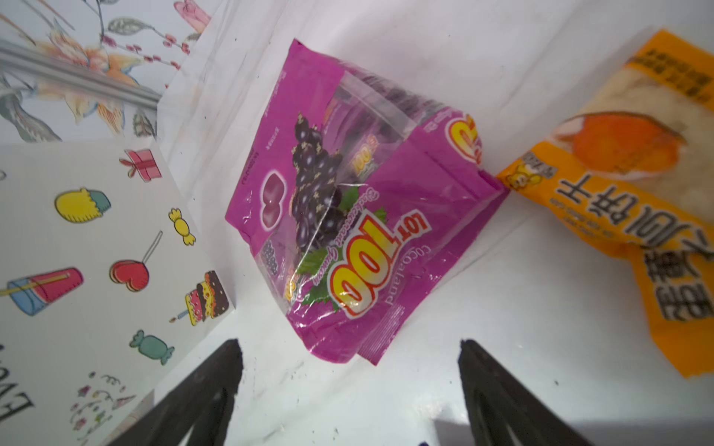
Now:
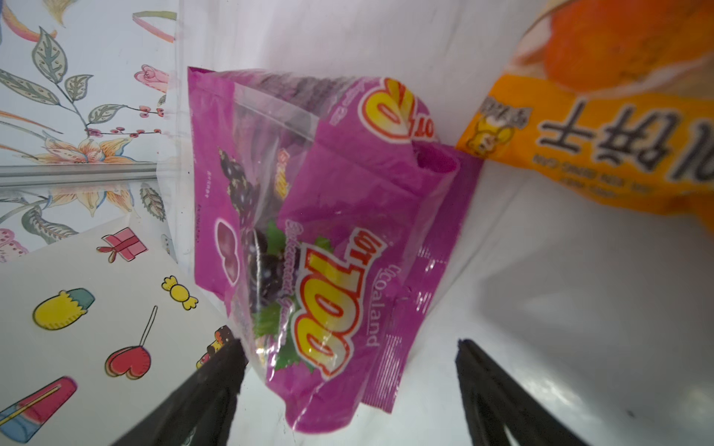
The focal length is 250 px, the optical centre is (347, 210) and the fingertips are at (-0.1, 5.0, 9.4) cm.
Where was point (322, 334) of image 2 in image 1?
[357, 282]
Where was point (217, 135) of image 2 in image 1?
[307, 104]
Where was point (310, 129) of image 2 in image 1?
[405, 129]
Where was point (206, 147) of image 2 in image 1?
[283, 108]
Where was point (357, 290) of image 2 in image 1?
[392, 257]
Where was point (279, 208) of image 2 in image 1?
[355, 177]
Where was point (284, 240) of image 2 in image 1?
[354, 202]
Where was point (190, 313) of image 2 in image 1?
[188, 249]
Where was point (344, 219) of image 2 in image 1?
[411, 199]
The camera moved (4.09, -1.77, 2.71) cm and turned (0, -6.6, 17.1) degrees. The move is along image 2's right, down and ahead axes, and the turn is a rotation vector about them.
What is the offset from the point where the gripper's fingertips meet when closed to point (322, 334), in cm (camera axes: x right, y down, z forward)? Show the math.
Same point in image 1: (357, 282)
Lens distortion: small
With the camera's turn undone = (357, 282) rotated by (0, 6.6, -17.1) degrees = (407, 273)
Disparity in x = 407 - 322 = 85 px
Pixels from centre = 407 - 347 = 60 px
Depth = (focal length × move right - pixels from centre × move ahead) / disparity = (250 × 4.09 - 60 × 2.71) / 85 = (1022.5 - 162.6) / 85 = 859.9 / 85 = 10.1 cm
Right of the camera ≈ -1.0 cm
Down from the camera ≈ 4.7 cm
Offset = (right, down, depth) - fingertips = (-1.0, 4.7, 10.1) - (-0.1, 5.0, 9.4) = (-0.9, -0.3, 0.7) cm
Would closing now pinch that exact spot? maybe
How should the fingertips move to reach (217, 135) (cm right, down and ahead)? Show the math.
Same point in image 1: (307, 104)
Lens distortion: small
With the camera's turn undone = (307, 104) rotated by (0, 6.6, -17.1) degrees = (307, 118)
Disparity in x = 307 - 217 = 90 px
Pixels from centre = 307 - 347 = -40 px
Depth = (focal length × move right - pixels from centre × move ahead) / disparity = (250 × 4.09 - (-40) × 2.71) / 90 = (1022.5 - (-108.4)) / 90 = 1130.9 / 90 = 12.6 cm
Right of the camera ≈ -6.5 cm
Down from the camera ≈ -3.6 cm
Offset = (right, down, depth) - fingertips = (-6.5, -3.6, 12.6) - (-0.1, 5.0, 9.4) = (-6.4, -8.6, 3.2) cm
Would closing now pinch that exact spot? no
